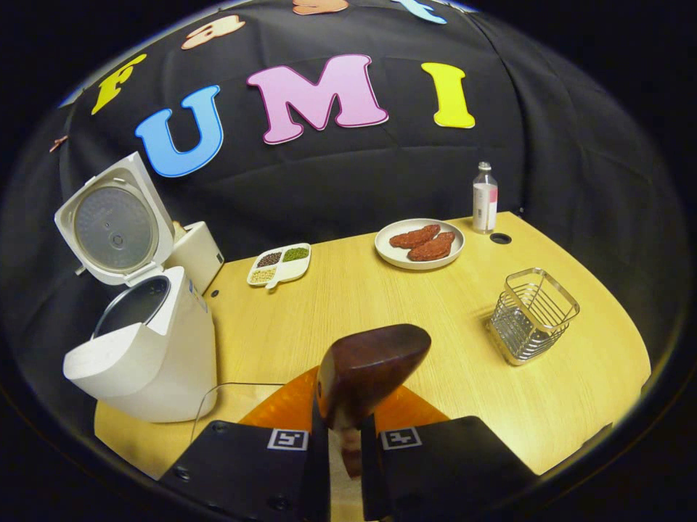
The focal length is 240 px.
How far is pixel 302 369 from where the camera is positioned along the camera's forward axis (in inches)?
11.58

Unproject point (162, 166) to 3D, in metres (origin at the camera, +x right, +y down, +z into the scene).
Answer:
(-0.594, -0.355, 0.506)

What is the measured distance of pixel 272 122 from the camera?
1.738 feet

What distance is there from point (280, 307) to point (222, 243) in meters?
0.431

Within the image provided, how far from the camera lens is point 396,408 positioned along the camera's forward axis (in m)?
0.084

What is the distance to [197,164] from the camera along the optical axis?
0.543m

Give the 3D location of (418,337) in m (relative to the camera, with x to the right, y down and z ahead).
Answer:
(0.023, 0.028, 0.069)

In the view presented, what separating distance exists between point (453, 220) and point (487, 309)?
1.272 ft

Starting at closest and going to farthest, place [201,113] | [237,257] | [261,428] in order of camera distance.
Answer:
[261,428], [201,113], [237,257]

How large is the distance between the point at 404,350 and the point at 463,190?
85.9 cm

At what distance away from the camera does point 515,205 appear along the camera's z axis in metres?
0.816

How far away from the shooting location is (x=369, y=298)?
1.339ft

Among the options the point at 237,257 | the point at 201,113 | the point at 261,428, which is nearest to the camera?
the point at 261,428

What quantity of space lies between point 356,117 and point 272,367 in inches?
28.44

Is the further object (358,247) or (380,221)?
(380,221)

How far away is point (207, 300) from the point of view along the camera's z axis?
1.632 feet

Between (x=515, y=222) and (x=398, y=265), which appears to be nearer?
(x=398, y=265)

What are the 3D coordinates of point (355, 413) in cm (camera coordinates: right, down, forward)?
(0.3, 6.4, 6.8)

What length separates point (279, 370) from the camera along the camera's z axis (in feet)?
0.968

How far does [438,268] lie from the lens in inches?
17.61

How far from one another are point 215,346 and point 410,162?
2.512ft

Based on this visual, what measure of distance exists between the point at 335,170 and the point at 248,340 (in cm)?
56.4

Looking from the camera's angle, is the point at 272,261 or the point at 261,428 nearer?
the point at 261,428
